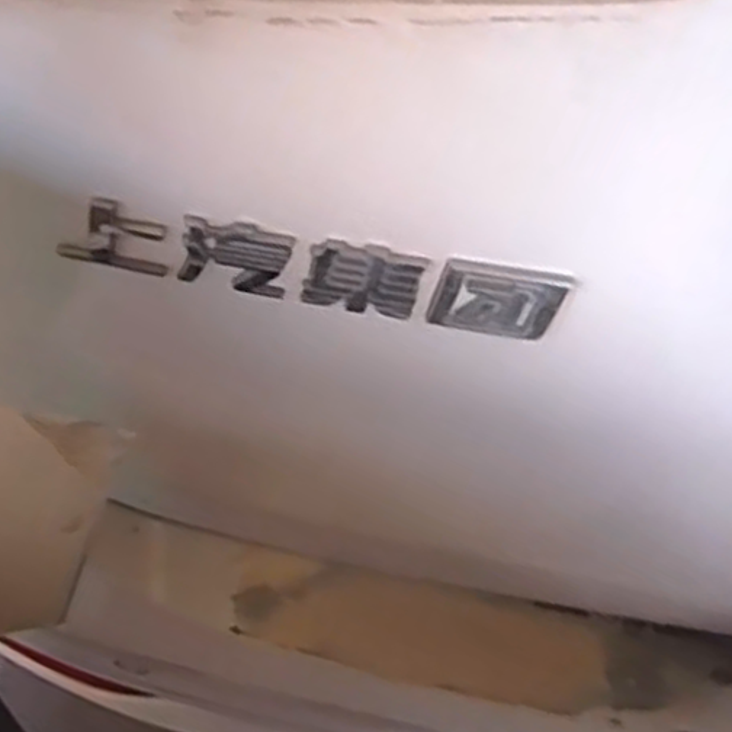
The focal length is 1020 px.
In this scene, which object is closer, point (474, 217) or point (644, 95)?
point (644, 95)

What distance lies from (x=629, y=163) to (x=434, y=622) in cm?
22.2

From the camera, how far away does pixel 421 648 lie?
0.422 meters

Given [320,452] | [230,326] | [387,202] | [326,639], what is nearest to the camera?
[387,202]

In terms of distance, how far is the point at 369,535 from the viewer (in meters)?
0.395

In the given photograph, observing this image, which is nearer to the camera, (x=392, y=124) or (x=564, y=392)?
(x=392, y=124)

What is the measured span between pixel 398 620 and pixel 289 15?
0.260 m

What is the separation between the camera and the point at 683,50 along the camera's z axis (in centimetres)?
24.5

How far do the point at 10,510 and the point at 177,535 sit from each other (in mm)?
170

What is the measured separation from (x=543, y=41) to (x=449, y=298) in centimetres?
8.1

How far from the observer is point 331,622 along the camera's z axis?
0.418 meters

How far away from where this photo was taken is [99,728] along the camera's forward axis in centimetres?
91.5

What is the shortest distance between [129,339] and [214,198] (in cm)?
7.1

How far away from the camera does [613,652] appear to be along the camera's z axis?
0.425m

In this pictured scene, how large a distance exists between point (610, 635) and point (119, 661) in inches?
8.32

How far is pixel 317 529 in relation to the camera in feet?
1.284

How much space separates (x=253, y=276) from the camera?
0.309 m

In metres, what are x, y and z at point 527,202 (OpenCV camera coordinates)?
(0.041, -0.042, 0.281)

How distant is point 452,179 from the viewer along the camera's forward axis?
0.911 ft

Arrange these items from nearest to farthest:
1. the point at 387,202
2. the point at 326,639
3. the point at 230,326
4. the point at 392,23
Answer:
1. the point at 392,23
2. the point at 387,202
3. the point at 230,326
4. the point at 326,639

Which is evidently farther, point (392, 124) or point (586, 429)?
point (586, 429)

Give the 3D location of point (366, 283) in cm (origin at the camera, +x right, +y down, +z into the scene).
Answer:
(-0.1, -2.3, 30.1)

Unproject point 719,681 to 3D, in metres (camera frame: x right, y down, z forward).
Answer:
(0.139, 0.127, 0.425)
